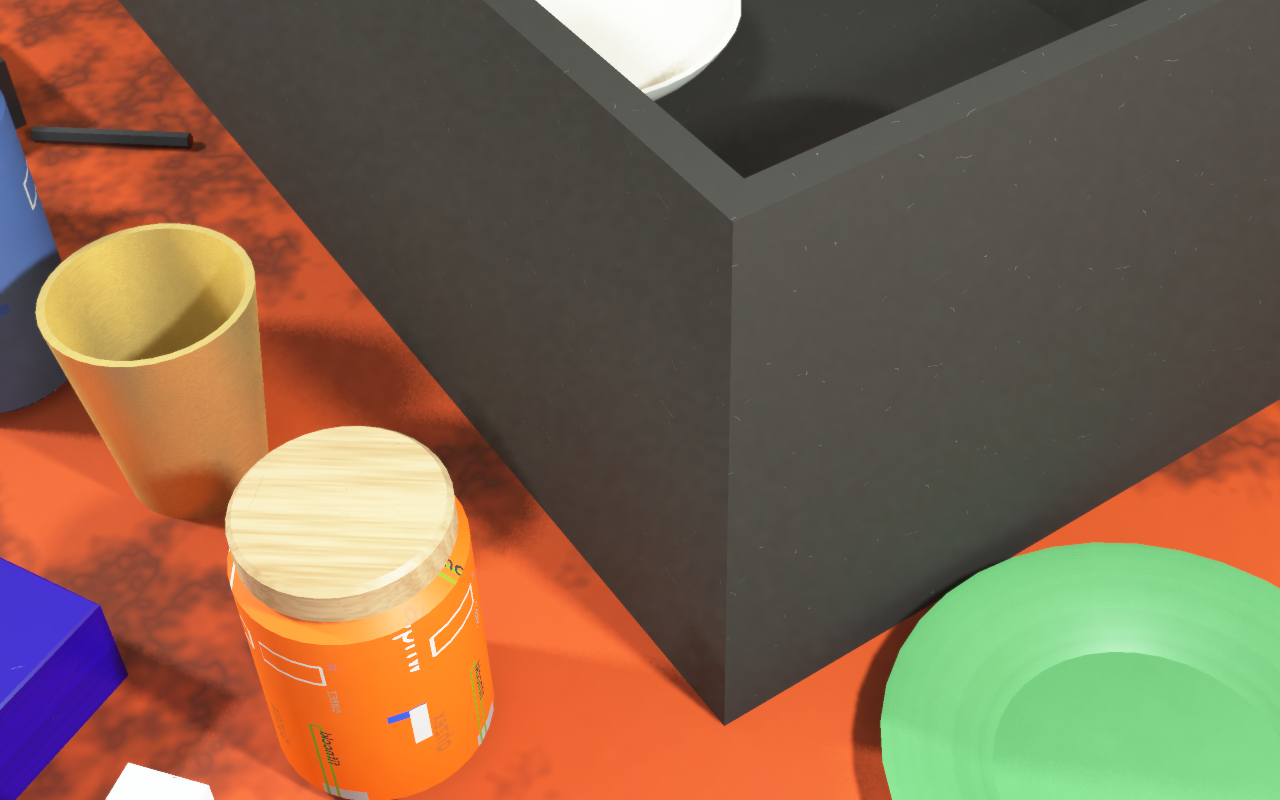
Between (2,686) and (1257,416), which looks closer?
(2,686)

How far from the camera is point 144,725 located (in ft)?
1.91

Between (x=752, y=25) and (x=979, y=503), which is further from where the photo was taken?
(x=752, y=25)

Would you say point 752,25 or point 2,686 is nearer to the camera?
point 2,686

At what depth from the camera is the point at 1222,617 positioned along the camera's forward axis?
58.7cm

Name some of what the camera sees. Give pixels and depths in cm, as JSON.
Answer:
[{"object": "cup", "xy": [178, 398], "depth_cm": 59.3}]

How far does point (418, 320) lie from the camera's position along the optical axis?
0.68 m

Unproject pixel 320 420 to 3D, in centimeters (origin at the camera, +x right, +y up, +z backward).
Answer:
(-12.9, -0.8, -68.3)

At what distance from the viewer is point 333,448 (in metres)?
0.52

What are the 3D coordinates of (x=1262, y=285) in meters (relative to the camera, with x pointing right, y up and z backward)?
(0.223, 0.041, -0.607)

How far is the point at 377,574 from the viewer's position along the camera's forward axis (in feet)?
1.59

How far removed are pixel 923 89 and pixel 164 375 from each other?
41.5 cm

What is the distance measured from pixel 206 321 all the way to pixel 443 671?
202 millimetres

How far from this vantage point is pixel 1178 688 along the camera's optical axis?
1.893ft

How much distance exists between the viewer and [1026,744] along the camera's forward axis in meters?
0.56

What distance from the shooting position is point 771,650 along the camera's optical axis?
56.3 cm

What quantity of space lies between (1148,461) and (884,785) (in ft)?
0.57

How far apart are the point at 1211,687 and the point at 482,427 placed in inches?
11.27
